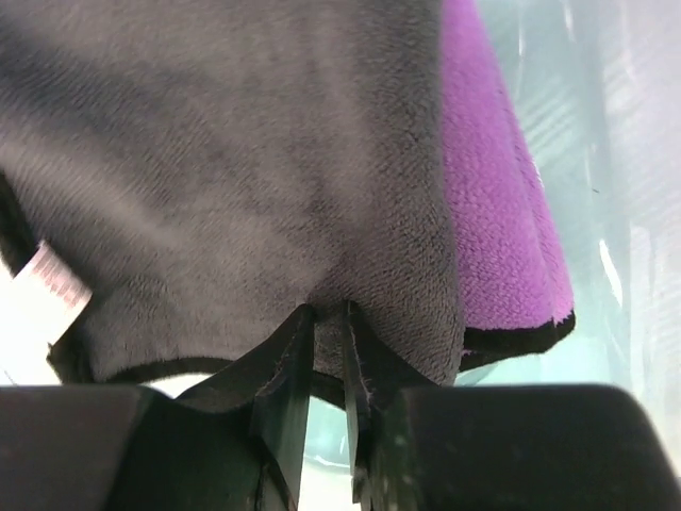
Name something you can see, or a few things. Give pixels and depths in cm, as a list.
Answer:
- dark grey-black cloth (234, 160): 13.0 cm
- purple towel (495, 213): 12.5 cm

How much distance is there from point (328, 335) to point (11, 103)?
0.12m

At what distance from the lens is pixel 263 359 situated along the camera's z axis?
93 millimetres

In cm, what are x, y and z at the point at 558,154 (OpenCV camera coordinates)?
(7.8, -3.7, 15.1)

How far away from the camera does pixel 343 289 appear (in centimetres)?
13.9

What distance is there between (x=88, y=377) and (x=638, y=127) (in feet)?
0.70

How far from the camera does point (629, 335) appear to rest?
0.18 meters

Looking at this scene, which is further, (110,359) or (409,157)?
(110,359)

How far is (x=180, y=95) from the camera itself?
0.12m

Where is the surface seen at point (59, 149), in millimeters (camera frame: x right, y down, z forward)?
(-86, -33, 126)

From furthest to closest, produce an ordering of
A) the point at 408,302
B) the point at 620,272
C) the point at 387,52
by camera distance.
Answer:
the point at 620,272, the point at 408,302, the point at 387,52

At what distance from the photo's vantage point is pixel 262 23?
4.54 inches

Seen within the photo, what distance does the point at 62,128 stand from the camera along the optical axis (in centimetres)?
12.5

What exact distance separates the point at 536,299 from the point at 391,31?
3.54 inches

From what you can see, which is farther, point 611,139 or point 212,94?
point 611,139

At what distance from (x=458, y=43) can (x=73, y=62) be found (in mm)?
110

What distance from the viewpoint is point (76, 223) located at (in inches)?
5.34

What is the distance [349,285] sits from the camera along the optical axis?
5.42 inches
